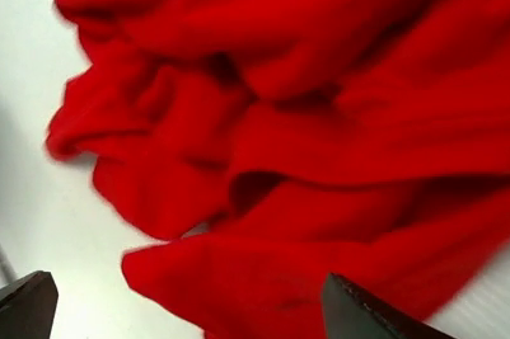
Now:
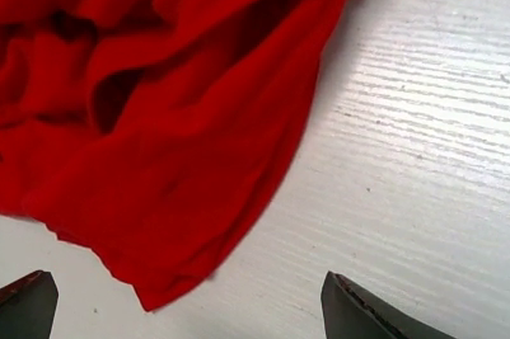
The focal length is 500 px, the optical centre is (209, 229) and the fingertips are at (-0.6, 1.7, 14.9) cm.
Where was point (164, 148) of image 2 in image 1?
[295, 276]
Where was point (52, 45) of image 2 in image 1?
[206, 88]
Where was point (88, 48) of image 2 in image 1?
[243, 103]
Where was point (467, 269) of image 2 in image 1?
out of view
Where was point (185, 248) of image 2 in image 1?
out of view
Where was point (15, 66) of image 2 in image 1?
[161, 93]
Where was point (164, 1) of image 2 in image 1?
[350, 105]
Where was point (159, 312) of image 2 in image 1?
out of view
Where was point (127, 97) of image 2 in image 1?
[272, 187]
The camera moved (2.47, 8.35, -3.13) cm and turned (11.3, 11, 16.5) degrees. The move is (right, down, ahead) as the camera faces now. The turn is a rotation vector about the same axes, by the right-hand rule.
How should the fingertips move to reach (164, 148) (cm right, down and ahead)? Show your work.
Match in image 1: (295, 276)
Lens distortion: small
With the camera's turn undone = (295, 276) rotated by (-11.3, -11, -16.5) degrees = (225, 362)
Disparity in y = 362 - 148 = 214 px
Pixels from centre = 362 - 229 = 133 px
Depth = (focal length · move down - pixels from centre · move ahead) / disparity = (500 · 8.35 - 133 · (-3.13)) / 214 = (4175 - (-416.29)) / 214 = 4591.29 / 214 = 21.5 cm
Right of the camera = (x - centre x) · depth / focal length = (164 - 209) · 21.5 / 500 = -1.9 cm
Down from the camera = (y - centre y) · depth / focal length = (148 - 229) · 21.5 / 500 = -3.5 cm
Offset = (right, down, depth) - fingertips = (-1.9, -3.5, 21.5) - (-0.6, 1.7, 14.9) = (-1.3, -5.2, 6.6) cm
Between the fingers? no
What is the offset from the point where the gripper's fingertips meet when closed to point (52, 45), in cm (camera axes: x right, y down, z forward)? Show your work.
Match in image 1: (206, 88)
Lens distortion: small
With the camera's turn undone = (206, 88) rotated by (-11.3, -11, -16.5) degrees = (86, 207)
Disparity in y = 207 - 45 = 162 px
Pixels from centre = 207 - 229 = -22 px
Depth = (focal length · move down - pixels from centre · move ahead) / disparity = (500 · 8.35 - (-22) · (-3.13)) / 162 = (4175 - 68.86) / 162 = 4106.14 / 162 = 25.3 cm
Right of the camera ≈ -8.0 cm
Down from the camera ≈ -9.5 cm
Offset = (right, down, depth) - fingertips = (-8.0, -9.5, 25.3) - (-0.6, 1.7, 14.9) = (-7.4, -11.2, 10.4) cm
Between the fingers? no
